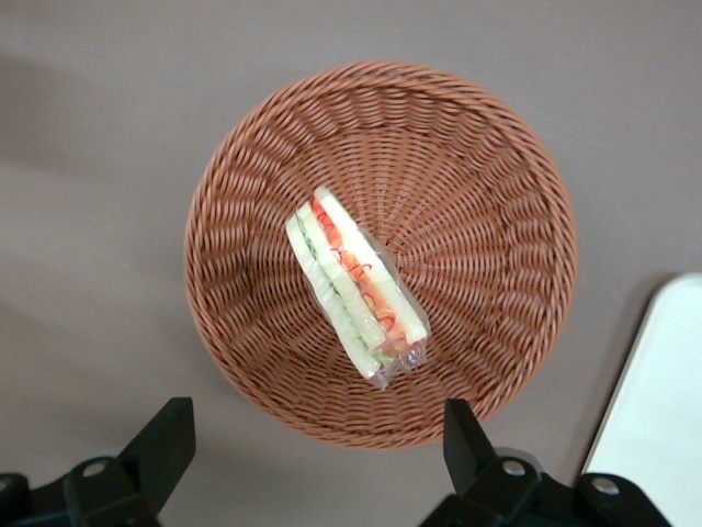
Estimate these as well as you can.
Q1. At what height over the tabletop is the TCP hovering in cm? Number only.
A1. 21.5

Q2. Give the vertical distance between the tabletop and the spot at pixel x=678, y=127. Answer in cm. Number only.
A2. 0.0

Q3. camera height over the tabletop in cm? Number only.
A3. 36.8

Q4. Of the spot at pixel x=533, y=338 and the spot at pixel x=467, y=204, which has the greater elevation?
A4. spot at pixel x=533, y=338

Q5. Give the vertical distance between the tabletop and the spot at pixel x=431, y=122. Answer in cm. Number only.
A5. 2.9

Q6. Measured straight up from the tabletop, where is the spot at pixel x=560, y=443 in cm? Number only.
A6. 0.0

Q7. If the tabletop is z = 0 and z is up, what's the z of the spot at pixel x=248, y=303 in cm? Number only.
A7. 1.5

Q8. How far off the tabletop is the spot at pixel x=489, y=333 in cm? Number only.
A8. 2.4

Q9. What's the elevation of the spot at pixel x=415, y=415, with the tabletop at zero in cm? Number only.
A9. 3.8

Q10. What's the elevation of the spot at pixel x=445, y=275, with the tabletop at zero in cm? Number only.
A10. 1.7

